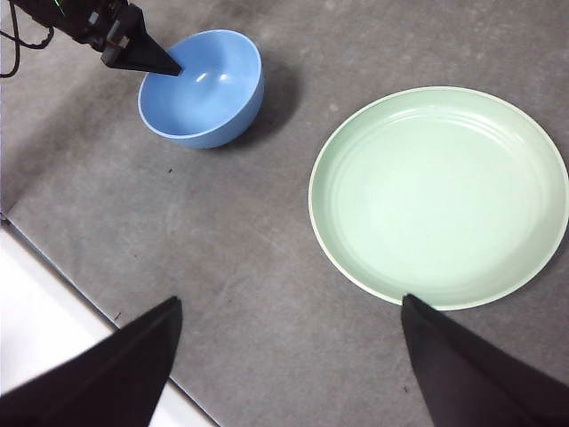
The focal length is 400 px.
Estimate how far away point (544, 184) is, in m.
0.315
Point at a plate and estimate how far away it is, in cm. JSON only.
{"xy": [437, 191], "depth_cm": 34.4}
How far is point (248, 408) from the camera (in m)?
0.320
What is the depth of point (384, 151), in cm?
37.0
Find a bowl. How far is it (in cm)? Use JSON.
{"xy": [202, 107], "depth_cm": 44.9}
